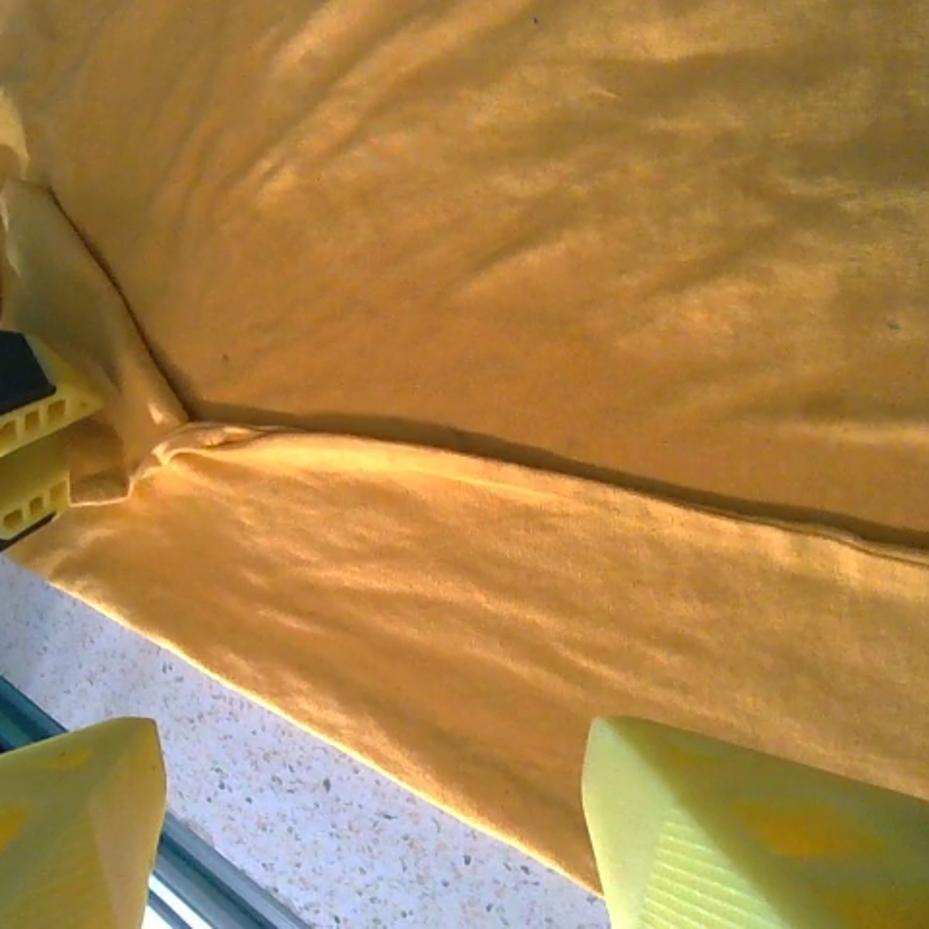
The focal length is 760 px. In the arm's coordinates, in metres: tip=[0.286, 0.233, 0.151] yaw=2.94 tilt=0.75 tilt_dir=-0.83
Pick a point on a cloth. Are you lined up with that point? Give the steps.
Cloth: pixel (635, 256)
Going straight down, the gripper lands at: (682, 578)
Error right in the picture ≈ -0.012 m
Error up in the picture ≈ 0.086 m
Picture right, in the arm's axes = (cos(yaw), sin(yaw)) = (cos(2.94), sin(2.94)) = (-0.980, 0.200)
Picture up, in the arm's axes = (-sin(yaw), cos(yaw)) = (-0.200, -0.980)
Move = error right · picture right + error up · picture up = -0.012 · (-0.980, 0.200) + 0.086 · (-0.200, -0.980) = (-0.005, -0.087) m
Goal = tip + move = (0.286, 0.233) + (-0.005, -0.087) = (0.281, 0.146) m
Length of the move = √((-0.005)² + (-0.087)²) = 0.087 m
Lined up (within 0.02 m)? 0.087 ≥ 0.02, so no
